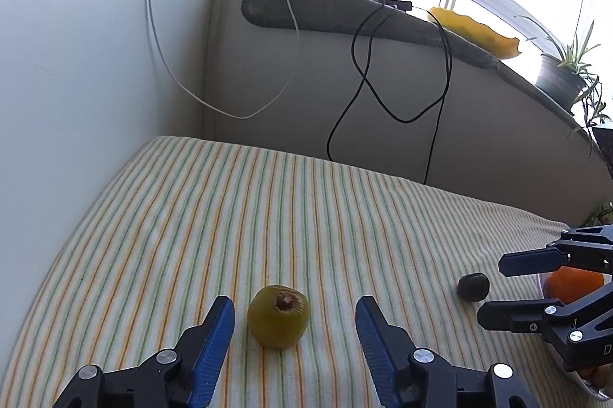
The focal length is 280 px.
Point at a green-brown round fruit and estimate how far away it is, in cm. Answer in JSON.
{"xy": [279, 310], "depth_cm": 12.8}
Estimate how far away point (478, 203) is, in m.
0.30
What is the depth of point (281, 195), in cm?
22.8
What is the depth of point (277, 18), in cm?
32.1
